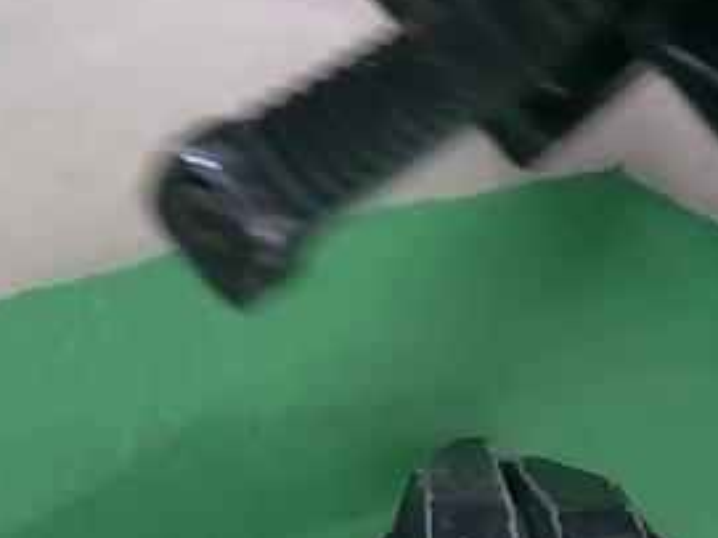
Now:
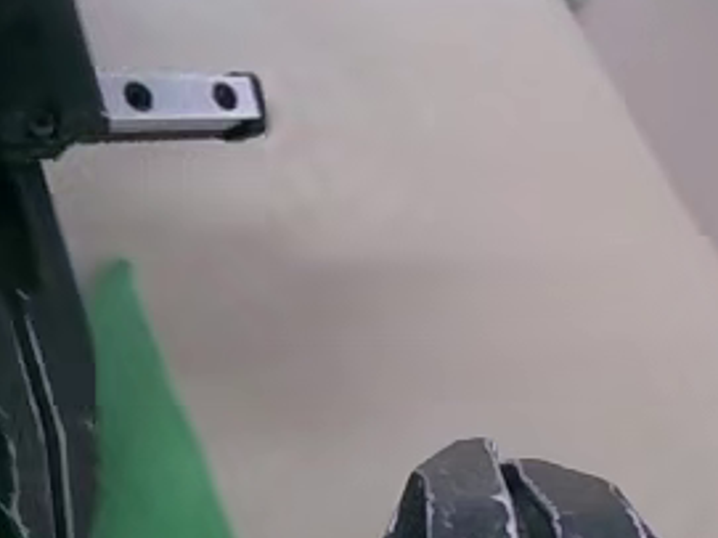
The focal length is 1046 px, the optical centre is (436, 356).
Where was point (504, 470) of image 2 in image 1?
on the gripper
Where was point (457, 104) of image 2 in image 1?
out of view
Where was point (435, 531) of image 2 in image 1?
on the gripper
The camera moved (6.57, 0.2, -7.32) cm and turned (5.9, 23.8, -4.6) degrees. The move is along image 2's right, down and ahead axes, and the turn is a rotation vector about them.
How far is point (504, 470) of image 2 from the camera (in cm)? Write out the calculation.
Same point in image 1: it moves with the camera, so can't triangulate
Estimated depth ≈ 9.0 cm
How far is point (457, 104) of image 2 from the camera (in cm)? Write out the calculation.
Same point in image 1: out of view, so can't triangulate
Estimated depth ≈ 30.8 cm
